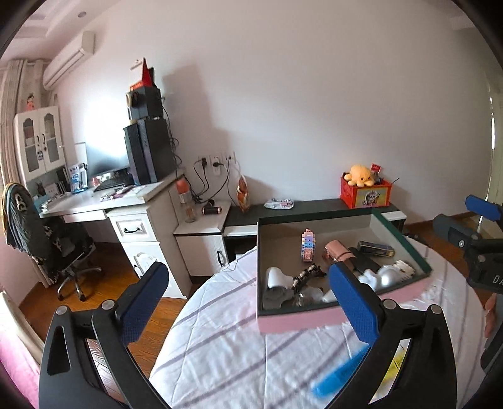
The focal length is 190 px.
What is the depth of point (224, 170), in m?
1.272
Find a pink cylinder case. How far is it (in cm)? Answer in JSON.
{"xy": [335, 252], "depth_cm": 29.1}
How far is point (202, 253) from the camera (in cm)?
110.7
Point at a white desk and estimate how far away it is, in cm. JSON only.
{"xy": [104, 205], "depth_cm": 84.6}
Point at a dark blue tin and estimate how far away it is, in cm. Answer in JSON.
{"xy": [376, 249], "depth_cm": 30.3}
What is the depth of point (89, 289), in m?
1.126
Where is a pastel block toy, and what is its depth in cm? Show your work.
Location: (309, 249)
Edge pixels: (307, 262), (309, 228)
Size in the image = √((309 - 307)² + (262 - 228)²) = 34 px
Physical size ≈ 6.1 cm
Depth = focal length × physical size / size in the image = 190 × 6.1 / 34 = 34.1 cm
